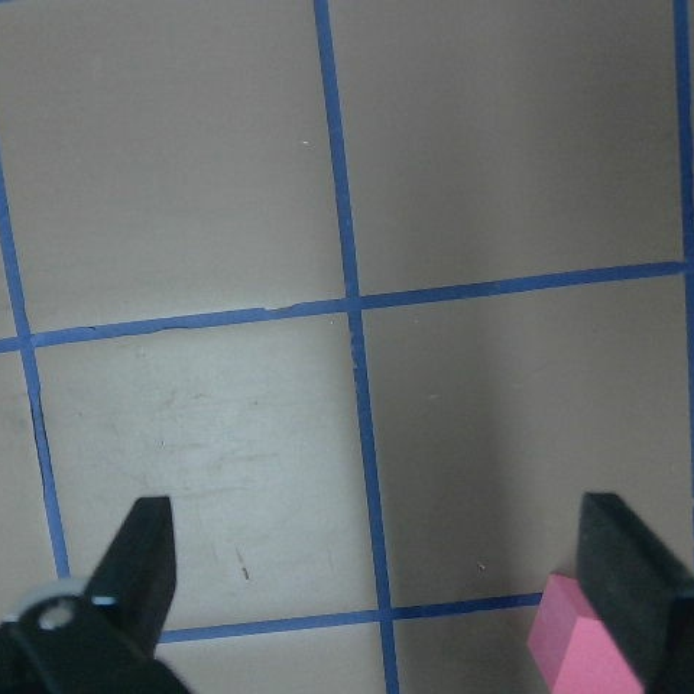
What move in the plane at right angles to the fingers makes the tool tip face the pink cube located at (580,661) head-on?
The move is 150 millimeters right and 225 millimeters down.
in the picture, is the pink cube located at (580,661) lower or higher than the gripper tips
In the picture, the pink cube located at (580,661) appears lower than the gripper tips.
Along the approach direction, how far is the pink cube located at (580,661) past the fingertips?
Something like 247 millimeters.
